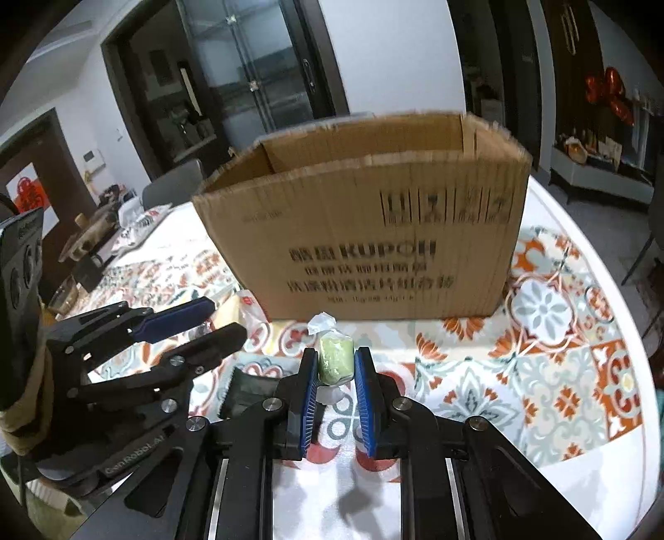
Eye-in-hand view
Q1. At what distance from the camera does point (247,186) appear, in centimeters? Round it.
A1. 15 centimeters.

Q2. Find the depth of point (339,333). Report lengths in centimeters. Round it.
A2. Depth: 13 centimeters.

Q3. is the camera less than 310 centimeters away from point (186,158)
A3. yes

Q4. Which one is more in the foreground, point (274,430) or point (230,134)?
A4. That would be point (274,430).

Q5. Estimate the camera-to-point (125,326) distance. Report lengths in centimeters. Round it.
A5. 12 centimeters, roughly.

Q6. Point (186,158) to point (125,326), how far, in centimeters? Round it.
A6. About 237 centimeters, straight-line.

